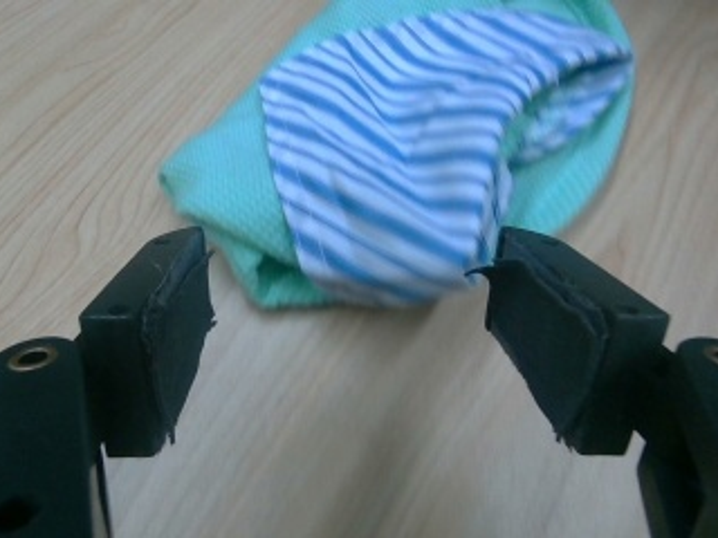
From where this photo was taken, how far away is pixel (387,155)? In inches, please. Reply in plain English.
Measured from the camera, pixel (387,155) is 5.5 inches away.

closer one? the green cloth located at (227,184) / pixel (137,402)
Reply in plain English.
Comparing the green cloth located at (227,184) with pixel (137,402), the nearer to the camera is pixel (137,402).

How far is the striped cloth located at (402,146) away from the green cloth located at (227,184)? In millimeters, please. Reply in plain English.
The distance from the striped cloth located at (402,146) to the green cloth located at (227,184) is 52 millimeters.

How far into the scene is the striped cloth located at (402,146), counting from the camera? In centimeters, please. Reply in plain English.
The range from the camera to the striped cloth located at (402,146) is 14.2 centimeters.

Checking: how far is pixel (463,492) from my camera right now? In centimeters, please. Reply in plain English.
The distance between the lens and pixel (463,492) is 12.9 centimeters.

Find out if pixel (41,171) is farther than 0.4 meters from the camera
No

